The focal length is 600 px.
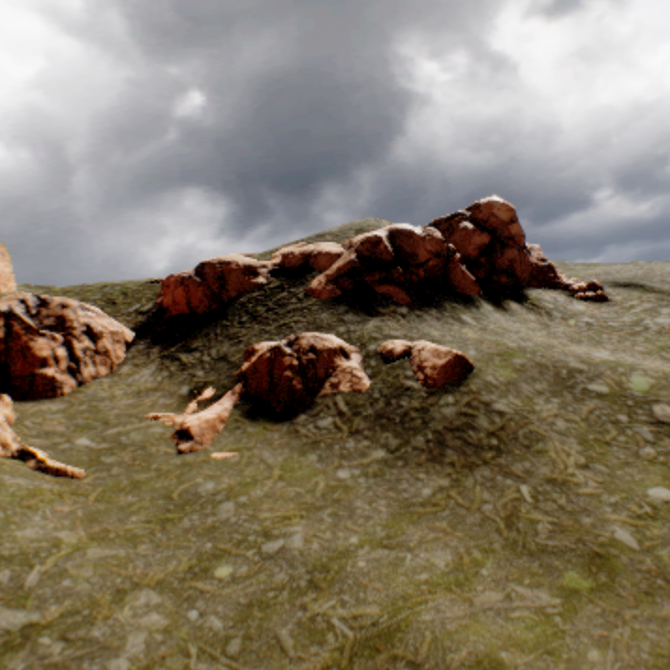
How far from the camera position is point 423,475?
25.6 meters

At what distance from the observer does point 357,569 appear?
68.1ft

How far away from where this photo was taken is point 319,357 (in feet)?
107

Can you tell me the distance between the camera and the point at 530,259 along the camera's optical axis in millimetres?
48734

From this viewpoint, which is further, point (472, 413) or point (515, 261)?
point (515, 261)

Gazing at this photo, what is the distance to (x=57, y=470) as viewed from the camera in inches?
1051

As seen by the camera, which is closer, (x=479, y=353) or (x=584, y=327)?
(x=479, y=353)

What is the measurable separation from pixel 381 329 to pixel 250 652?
1957cm

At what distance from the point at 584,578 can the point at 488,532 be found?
3498mm

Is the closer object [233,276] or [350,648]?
[350,648]

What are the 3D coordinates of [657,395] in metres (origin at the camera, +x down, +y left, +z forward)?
(2.91, -16.10, 29.23)

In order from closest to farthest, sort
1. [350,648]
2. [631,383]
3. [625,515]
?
[350,648] < [625,515] < [631,383]

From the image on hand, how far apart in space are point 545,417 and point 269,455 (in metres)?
12.5

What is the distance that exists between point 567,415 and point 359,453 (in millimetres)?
9725

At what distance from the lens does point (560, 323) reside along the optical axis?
41267 millimetres

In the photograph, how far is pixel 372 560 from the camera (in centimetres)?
2123

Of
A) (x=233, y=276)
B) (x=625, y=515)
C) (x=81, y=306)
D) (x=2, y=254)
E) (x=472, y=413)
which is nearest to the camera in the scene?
(x=625, y=515)

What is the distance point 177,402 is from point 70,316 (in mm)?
9687

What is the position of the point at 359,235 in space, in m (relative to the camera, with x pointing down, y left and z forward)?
(-7.24, -1.88, 42.44)

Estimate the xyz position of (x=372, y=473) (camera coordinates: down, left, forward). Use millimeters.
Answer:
(5554, -1706, 26076)

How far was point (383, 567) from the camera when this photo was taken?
20.8 metres

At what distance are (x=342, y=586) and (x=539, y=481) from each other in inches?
354

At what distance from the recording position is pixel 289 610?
1947cm
